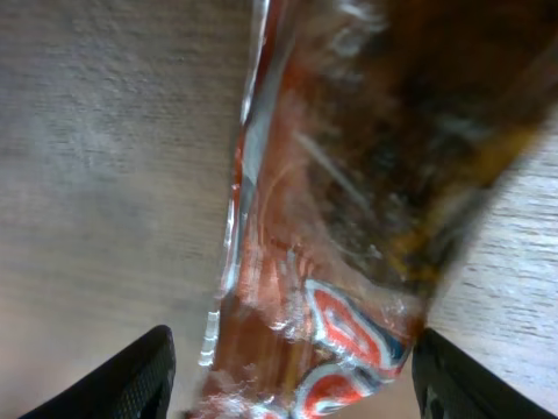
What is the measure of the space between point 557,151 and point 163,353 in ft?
0.30

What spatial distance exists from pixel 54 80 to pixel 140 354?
0.06 m

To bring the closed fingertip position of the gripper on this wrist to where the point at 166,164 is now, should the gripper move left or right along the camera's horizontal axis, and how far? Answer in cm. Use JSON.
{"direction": "left", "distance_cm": 3.1}

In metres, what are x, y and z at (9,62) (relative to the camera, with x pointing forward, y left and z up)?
(0.086, 0.061, 0.033)

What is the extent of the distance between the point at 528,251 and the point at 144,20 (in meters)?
0.09

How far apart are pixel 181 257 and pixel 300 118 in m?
0.07

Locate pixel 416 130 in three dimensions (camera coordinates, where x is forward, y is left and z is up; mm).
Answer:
(68, -25, 14)

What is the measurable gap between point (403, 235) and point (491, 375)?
1.21 inches

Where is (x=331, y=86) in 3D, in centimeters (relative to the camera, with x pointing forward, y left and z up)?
(6.7, -1.0, 2.2)

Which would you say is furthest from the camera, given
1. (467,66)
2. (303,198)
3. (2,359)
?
(2,359)

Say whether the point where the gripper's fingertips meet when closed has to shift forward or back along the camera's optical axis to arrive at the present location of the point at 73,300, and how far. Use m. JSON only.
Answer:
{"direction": "forward", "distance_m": 0.060}

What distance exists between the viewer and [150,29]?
2.87 inches

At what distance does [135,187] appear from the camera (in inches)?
4.03

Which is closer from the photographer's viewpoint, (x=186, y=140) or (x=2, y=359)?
(x=186, y=140)

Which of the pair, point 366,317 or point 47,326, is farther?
point 47,326

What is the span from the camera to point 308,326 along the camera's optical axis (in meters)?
0.10

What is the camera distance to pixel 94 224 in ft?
0.38

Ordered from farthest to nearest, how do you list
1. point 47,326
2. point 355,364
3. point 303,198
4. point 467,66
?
1. point 47,326
2. point 355,364
3. point 303,198
4. point 467,66

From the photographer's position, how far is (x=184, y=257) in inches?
4.57

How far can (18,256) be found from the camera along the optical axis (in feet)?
0.47

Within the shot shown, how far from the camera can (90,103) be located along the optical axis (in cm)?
8.8

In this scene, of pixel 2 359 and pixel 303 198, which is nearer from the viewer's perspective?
pixel 303 198

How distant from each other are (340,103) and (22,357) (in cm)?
24.0

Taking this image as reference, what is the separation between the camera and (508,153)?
0.07m

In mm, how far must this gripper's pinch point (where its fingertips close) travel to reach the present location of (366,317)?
20

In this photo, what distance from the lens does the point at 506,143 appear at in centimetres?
6.8

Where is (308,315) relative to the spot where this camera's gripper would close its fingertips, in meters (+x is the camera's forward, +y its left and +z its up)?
(0.003, -0.005, 0.007)
